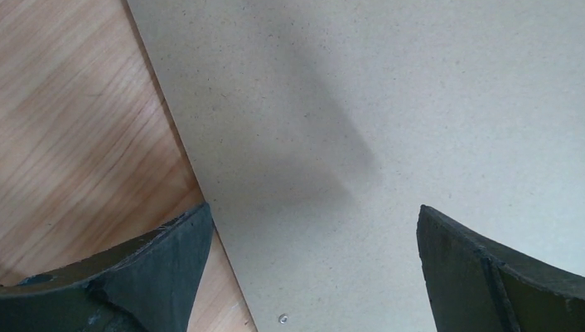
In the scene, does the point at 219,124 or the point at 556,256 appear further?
the point at 556,256

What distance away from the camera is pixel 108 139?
130 mm

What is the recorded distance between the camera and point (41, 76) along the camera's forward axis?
0.384ft

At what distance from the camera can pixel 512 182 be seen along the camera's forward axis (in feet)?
0.672

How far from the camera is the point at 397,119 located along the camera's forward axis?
174mm

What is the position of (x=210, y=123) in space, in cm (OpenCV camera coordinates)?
(-3.2, -1.7, 14.5)

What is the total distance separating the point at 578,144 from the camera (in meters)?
0.210

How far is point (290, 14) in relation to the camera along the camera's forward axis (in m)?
0.146

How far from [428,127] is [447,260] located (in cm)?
8.8

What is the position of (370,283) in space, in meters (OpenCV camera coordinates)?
(0.044, 0.065, 0.195)

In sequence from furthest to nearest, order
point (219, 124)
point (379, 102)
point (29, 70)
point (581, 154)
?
point (581, 154), point (379, 102), point (219, 124), point (29, 70)

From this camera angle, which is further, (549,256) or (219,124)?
(549,256)

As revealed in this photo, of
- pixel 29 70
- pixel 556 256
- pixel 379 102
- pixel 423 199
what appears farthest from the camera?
pixel 556 256

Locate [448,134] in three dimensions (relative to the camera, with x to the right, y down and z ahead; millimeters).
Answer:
(83, -16, 185)

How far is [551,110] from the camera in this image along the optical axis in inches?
7.80

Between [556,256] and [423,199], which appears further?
[556,256]

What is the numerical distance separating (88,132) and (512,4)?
0.660ft

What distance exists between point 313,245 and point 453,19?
130 millimetres

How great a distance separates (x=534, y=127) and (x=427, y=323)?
13.6 cm

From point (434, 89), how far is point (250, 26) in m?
0.095

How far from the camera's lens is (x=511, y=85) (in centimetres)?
18.7

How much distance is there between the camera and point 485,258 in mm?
88
